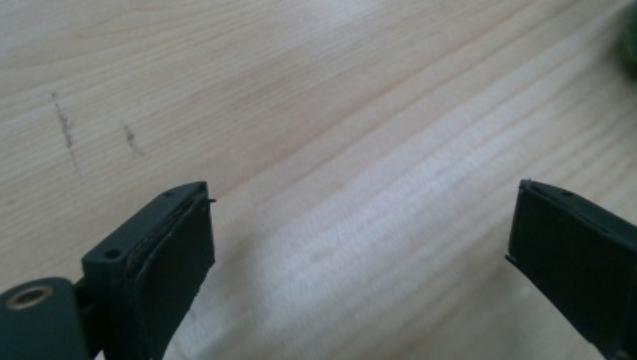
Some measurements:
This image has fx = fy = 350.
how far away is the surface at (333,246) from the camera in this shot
4.4 inches
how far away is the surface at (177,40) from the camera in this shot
5.9 inches
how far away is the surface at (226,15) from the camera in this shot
6.1 inches
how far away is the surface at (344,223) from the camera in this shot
4.5 inches
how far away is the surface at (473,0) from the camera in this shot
6.0 inches
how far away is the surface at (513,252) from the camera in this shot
4.2 inches
